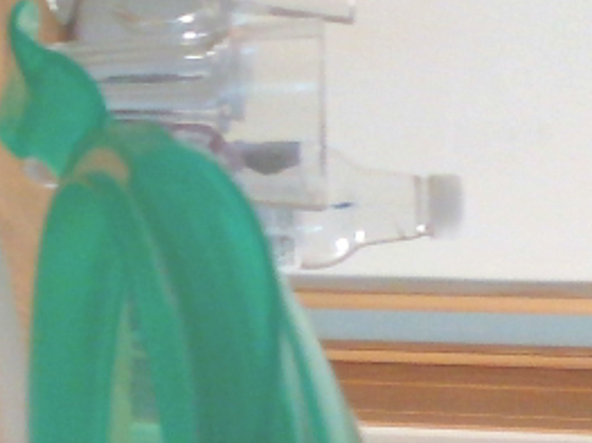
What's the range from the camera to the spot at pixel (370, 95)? 1.000 m
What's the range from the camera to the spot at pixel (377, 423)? 1.730 m
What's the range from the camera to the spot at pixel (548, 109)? 1.009 m
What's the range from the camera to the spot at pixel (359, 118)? 1.020 m
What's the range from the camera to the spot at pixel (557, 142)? 1.037 m
